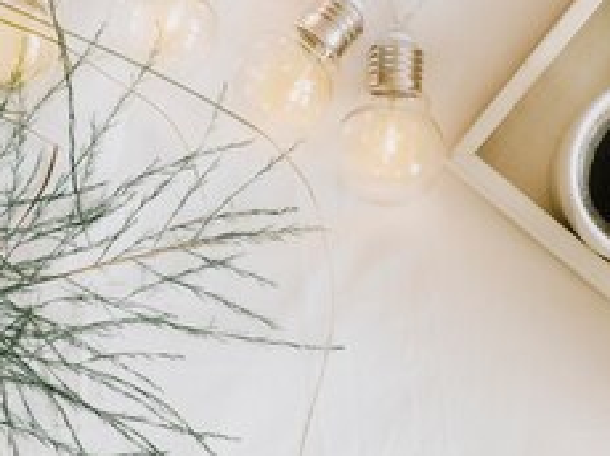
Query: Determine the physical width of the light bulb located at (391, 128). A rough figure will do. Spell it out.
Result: Four centimetres
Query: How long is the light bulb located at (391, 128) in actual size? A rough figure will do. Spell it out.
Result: Seven centimetres
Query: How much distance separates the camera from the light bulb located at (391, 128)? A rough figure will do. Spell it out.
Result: Eighty-seven centimetres
